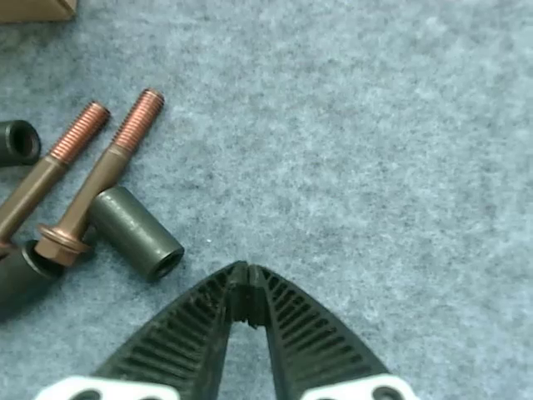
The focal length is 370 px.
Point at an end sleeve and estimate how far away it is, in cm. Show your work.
Location: (134, 229)
Edge pixels: (98, 195), (170, 270)
Apparent span = √((170 − 98)² + (270 − 195)²) = 104 px
Real span ≈ 3.8 cm
Depth = focal length × real span ÷ apparent span = 370 × 3.8 ÷ 104 = 13.5 cm
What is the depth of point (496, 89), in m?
0.144
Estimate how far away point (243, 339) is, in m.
0.136
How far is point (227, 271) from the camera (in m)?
0.118
